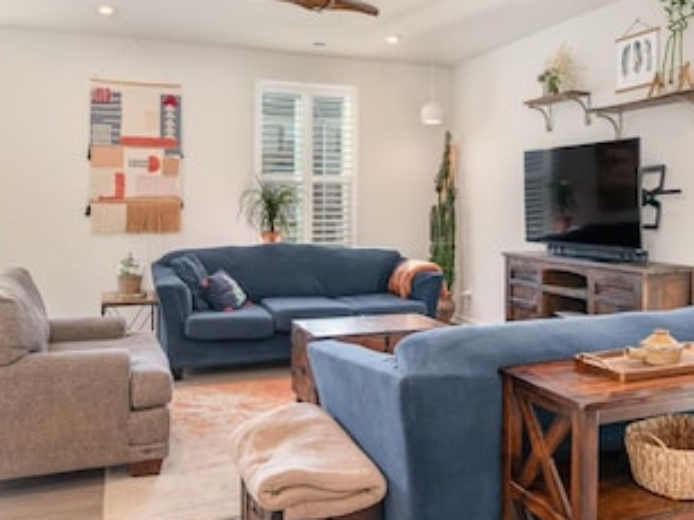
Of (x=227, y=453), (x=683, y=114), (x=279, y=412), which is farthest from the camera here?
(x=683, y=114)

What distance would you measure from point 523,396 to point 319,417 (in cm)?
85

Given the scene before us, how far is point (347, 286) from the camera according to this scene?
6.04 metres

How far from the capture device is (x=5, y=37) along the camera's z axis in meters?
5.73

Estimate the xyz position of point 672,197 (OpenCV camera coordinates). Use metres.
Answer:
(2.21, -0.43, 4.36)

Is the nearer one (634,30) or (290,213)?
(634,30)

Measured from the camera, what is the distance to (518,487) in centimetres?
207

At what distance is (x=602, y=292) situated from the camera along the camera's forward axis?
447 cm

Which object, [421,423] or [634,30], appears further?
[634,30]

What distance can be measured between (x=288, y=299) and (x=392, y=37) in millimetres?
2516

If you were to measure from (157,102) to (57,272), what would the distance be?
1.75 metres

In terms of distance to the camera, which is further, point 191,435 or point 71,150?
point 71,150

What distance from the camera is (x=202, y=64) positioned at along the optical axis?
627 cm

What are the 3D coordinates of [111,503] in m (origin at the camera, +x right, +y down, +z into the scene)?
(-1.01, 1.04, 3.06)

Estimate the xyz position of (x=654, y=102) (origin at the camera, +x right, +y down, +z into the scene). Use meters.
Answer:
(2.06, -1.06, 4.25)

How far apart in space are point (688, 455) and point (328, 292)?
4241 mm

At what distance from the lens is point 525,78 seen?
5.82 m

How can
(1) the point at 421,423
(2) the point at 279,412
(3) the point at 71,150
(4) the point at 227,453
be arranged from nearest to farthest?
(1) the point at 421,423 < (2) the point at 279,412 < (4) the point at 227,453 < (3) the point at 71,150

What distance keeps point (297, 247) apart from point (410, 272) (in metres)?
1.05

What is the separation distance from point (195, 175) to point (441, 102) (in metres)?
2.77

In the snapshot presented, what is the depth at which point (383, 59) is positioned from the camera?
6838 millimetres

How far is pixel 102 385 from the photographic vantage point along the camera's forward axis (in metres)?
3.20

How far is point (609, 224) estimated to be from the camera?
4609mm
